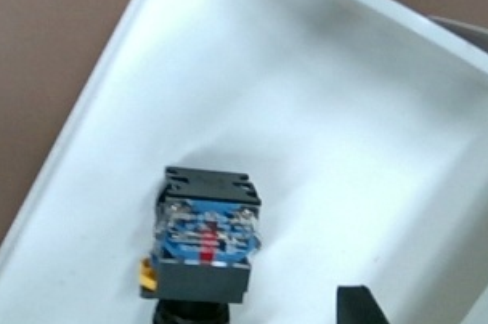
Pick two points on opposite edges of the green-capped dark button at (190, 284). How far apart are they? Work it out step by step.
Real span ~ 3.8 cm
Edges: (139, 275), (244, 295)
Span in pixels = sqrt((244 - 139)**2 + (295 - 275)**2) = 107 px
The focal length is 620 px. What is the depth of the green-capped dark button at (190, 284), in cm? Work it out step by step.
Distance from the camera = focal length * real span / span in pixels = 620 * 3.8 / 107 = 22.0 cm
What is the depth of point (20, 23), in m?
0.30
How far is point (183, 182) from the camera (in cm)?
23.3
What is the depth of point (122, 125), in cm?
23.2
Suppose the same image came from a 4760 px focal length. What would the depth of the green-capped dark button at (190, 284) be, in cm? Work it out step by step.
Distance from the camera = focal length * real span / span in pixels = 4760 * 3.8 / 107 = 169.0 cm
